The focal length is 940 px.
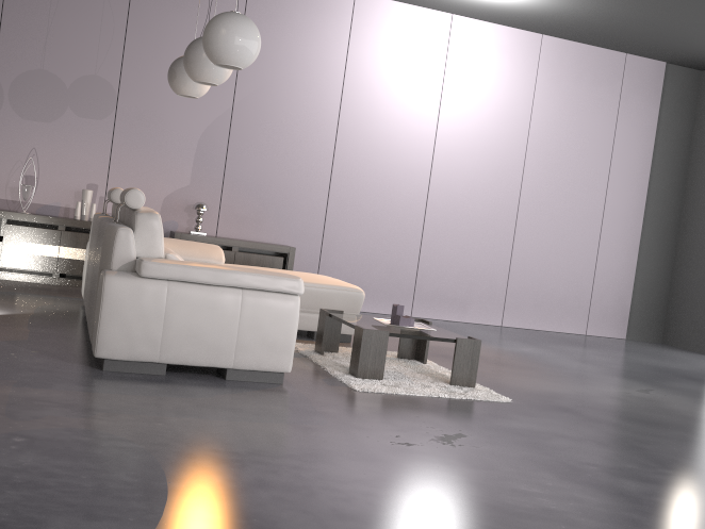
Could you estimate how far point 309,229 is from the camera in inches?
352

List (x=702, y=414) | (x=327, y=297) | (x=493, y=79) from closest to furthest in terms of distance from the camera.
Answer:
(x=702, y=414), (x=327, y=297), (x=493, y=79)

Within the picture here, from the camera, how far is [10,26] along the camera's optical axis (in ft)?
26.5

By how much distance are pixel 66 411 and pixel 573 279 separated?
7.14 metres

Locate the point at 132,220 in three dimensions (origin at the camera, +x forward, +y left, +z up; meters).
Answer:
(4.75, 1.09, 0.22)

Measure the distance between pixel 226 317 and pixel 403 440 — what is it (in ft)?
3.91

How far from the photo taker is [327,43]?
8860 mm

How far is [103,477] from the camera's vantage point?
109 inches

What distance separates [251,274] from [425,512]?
199 cm

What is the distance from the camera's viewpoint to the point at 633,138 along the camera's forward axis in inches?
389

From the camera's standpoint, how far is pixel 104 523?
2.38 m

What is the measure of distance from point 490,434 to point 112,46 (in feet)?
18.6

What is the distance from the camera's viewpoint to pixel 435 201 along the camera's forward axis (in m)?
9.29

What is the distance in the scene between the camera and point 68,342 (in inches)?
201

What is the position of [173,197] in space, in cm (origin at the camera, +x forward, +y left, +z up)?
(856, 161, 60)

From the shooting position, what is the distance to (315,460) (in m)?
3.25

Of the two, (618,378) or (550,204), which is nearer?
(618,378)

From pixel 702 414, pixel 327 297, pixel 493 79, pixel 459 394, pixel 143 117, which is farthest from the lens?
pixel 493 79

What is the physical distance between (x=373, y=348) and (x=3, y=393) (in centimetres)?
199

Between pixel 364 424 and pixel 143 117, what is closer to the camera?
pixel 364 424

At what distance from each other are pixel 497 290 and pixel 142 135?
3.79 meters

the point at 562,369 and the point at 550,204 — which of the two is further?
the point at 550,204

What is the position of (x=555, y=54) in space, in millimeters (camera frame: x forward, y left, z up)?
(9546, -2072, 2141)
